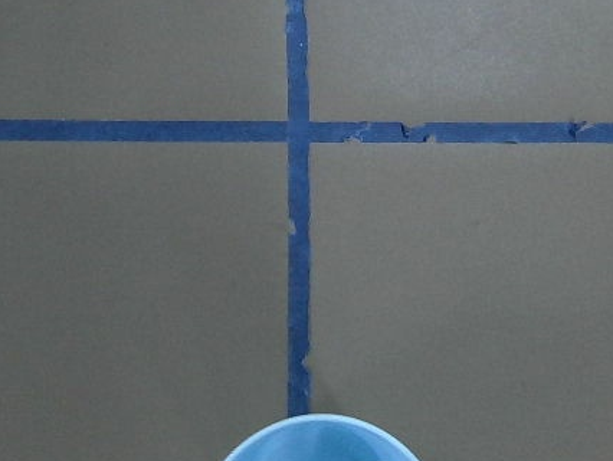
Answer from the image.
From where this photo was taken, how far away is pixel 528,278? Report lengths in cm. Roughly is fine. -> 29 centimetres
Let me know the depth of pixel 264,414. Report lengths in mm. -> 283 millimetres
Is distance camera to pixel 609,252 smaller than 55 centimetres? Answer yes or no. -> yes
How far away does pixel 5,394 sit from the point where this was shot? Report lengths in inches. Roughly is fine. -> 11 inches
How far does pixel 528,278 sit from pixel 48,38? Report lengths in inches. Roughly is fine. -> 10 inches
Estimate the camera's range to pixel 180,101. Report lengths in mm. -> 304 millimetres
